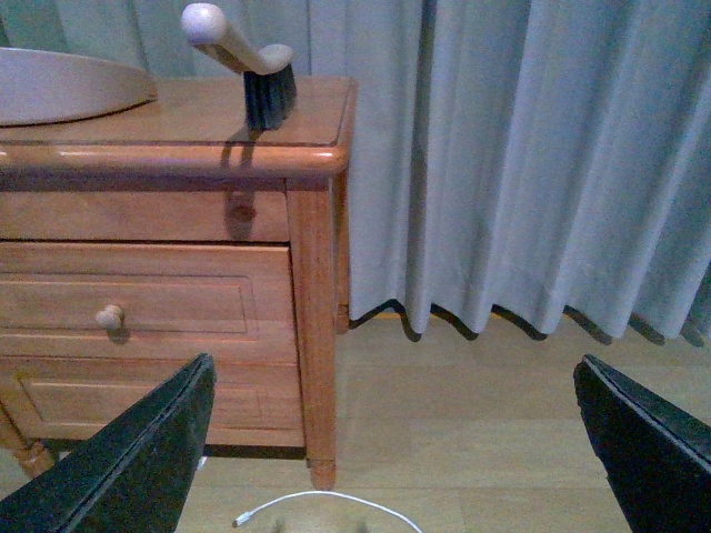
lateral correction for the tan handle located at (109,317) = left
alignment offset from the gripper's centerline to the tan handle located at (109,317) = left by 26.5 centimetres, down by 20.0 centimetres
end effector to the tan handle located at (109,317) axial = 29.4 centimetres
